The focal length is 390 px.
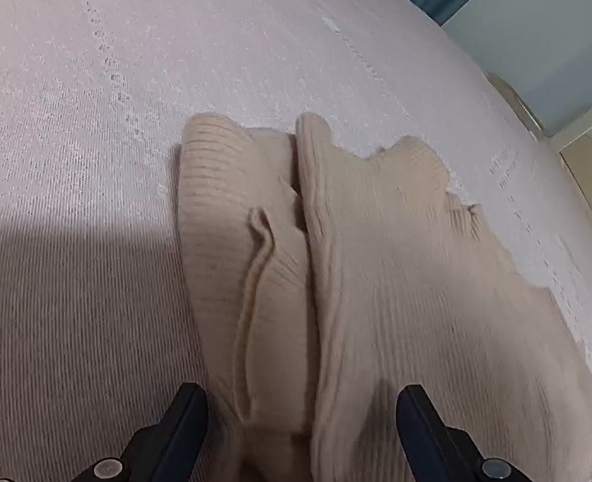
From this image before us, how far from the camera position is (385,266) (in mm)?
193

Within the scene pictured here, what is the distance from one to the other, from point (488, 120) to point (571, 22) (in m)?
1.838

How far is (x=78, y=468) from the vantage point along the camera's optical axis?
0.086 metres

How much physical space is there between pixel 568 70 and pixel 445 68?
5.899 ft

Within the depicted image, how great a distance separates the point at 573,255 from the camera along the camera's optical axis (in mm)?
683

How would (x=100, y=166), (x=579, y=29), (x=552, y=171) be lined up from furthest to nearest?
1. (x=579, y=29)
2. (x=552, y=171)
3. (x=100, y=166)

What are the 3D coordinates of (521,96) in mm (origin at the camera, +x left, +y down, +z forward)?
(-1399, -957, 2087)

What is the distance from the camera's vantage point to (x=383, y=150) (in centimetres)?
31.1

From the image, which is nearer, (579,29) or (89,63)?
(89,63)

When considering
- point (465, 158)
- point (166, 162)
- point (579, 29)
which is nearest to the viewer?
point (166, 162)

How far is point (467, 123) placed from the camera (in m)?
0.589

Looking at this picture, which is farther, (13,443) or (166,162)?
(166,162)

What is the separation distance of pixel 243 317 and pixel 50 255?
7.1cm

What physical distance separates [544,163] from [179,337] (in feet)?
4.279

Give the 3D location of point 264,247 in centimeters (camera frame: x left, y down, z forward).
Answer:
(1.1, 0.2, 13.7)

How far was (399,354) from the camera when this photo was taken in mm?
160

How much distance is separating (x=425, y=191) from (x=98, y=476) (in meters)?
0.265

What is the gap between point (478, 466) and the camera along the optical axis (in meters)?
0.068

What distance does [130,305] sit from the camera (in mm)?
125

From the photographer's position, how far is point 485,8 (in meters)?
1.736

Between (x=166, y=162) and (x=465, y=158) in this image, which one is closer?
(x=166, y=162)

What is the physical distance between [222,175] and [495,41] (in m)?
2.375

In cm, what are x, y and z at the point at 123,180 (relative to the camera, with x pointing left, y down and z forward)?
(7.1, -2.6, 15.1)
